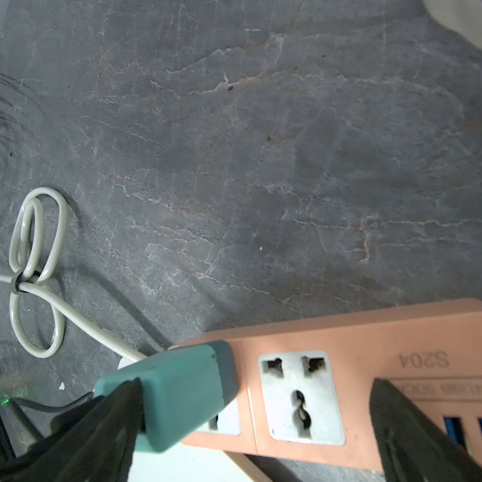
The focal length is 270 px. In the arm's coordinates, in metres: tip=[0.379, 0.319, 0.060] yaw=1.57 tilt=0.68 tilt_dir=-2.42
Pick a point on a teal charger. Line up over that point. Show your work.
Teal charger: pixel (180, 397)
Spot straight below the gripper: (287, 366)
Offset right in the picture ≈ -0.029 m
Offset up in the picture ≈ -0.005 m
Picture right, in the arm's axes = (cos(yaw), sin(yaw)) = (cos(1.57), sin(1.57)) = (0.001, 1.000)
Picture up, in the arm's axes = (-sin(yaw), cos(yaw)) = (-1.000, 0.001)
Move = offset right * picture right + offset up * picture up = -0.029 * (0.001, 1.000) + (-0.005) * (-1.000, 0.001) = (0.005, -0.029) m
Target = tip + move = (0.379, 0.319) + (0.005, -0.029) = (0.384, 0.290) m
Length of the move = sqrt(0.005^2 + (-0.029)^2) = 0.029 m
Already lined up (within 0.02 m)? 0.029 >= 0.02, so no
